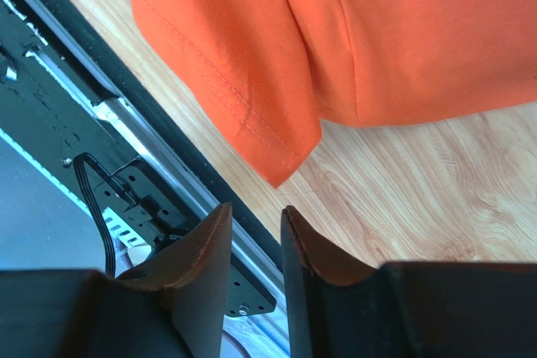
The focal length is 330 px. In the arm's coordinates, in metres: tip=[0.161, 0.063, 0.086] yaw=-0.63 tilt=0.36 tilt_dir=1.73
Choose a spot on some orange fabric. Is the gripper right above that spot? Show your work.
Orange fabric: pixel (288, 60)
Spot straight below the gripper: (276, 158)
Gap right in the picture: about 0.001 m
Gap up in the picture: about 0.049 m
Picture right, in the arm's axes = (cos(yaw), sin(yaw)) = (cos(-0.63), sin(-0.63)) = (0.808, -0.589)
Picture up, in the arm's axes = (-sin(yaw), cos(yaw)) = (0.589, 0.808)
Move = gap right * picture right + gap up * picture up = 0.001 * (0.808, -0.589) + 0.049 * (0.589, 0.808) = (0.030, 0.039) m
Goal = tip + move = (0.161, 0.063) + (0.030, 0.039) = (0.191, 0.102) m
Length of the move = sqrt(0.030^2 + 0.039^2) = 0.049 m
Lined up (within 0.02 m)? 0.049 >= 0.02, so no
